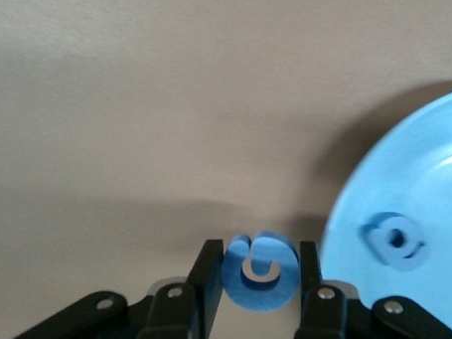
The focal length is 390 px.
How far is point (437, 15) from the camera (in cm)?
20.5
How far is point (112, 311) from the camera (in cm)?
10.6
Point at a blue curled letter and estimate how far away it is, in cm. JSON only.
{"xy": [259, 268], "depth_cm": 15.1}
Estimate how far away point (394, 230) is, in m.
0.207
